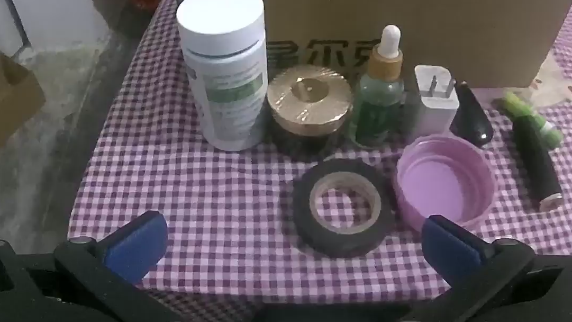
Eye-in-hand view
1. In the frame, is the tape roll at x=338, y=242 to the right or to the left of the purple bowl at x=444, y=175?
left
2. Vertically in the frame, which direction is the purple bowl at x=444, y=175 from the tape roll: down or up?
up
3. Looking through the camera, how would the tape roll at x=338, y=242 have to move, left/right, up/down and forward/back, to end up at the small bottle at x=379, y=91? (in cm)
2.7 centimeters right / 8.9 centimeters up / 2.0 centimeters forward
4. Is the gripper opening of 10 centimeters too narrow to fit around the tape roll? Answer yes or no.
no
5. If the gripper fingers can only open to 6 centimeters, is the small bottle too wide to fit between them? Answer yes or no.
no
